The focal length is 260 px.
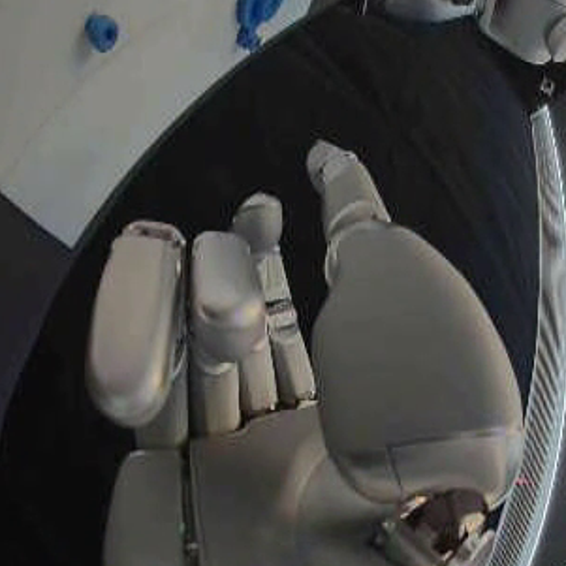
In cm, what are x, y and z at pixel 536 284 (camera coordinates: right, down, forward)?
(153.3, 4.6, 103.5)

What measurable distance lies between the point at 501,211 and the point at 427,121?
1.969ft

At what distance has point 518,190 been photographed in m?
1.081

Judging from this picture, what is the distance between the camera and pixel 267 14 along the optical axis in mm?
187

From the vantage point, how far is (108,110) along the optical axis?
137 millimetres

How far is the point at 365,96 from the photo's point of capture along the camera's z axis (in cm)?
77.2

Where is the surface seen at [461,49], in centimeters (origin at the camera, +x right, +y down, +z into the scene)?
(115.6, -124.6, 109.9)

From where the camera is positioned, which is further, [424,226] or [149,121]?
[424,226]

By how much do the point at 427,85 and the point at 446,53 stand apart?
1.481ft

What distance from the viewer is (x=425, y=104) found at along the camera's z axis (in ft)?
2.876

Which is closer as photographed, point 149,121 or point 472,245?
point 149,121

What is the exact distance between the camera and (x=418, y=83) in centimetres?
88.2

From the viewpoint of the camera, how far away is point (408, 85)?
2.820 feet

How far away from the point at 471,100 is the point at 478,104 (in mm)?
94

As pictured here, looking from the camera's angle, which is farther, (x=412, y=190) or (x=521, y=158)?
(x=521, y=158)

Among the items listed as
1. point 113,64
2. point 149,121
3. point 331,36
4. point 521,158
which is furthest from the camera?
point 521,158

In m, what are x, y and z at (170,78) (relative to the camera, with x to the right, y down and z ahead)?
(-0.099, -0.133, 0.173)

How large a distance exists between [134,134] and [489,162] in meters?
1.542

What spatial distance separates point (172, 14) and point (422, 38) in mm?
1479

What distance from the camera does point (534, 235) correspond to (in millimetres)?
1096

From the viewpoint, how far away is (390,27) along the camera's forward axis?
2.897ft

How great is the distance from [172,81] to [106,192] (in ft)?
0.318

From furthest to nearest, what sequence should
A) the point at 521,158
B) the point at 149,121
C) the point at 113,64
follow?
the point at 521,158 → the point at 149,121 → the point at 113,64
